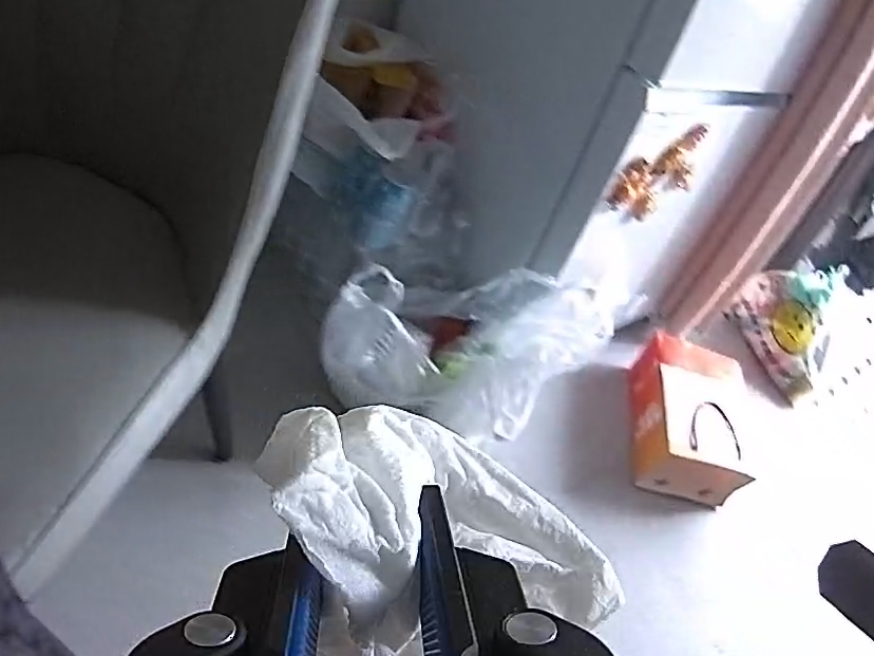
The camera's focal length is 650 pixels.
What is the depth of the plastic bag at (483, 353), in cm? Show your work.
True size ~ 35.2 cm
Edge pixels: (321, 349), (588, 357)
Size in the image = sqrt((588 - 321)**2 + (357 - 349)**2) = 267 px
Depth = focal length * true size / size in the image = 650 * 35.2 / 267 = 85.7 cm
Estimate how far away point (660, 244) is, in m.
1.003
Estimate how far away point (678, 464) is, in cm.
96.3
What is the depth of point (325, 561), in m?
0.097
